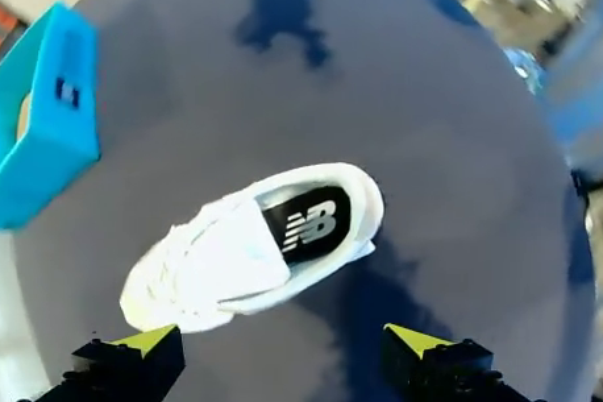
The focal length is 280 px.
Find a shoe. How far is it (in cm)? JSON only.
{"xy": [263, 243], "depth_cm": 20.0}
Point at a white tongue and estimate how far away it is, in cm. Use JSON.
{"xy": [235, 262], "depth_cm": 19.8}
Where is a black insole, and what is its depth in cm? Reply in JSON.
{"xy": [310, 223], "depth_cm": 25.0}
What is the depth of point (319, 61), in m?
0.309
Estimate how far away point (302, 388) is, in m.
0.276
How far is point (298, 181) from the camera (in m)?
0.214
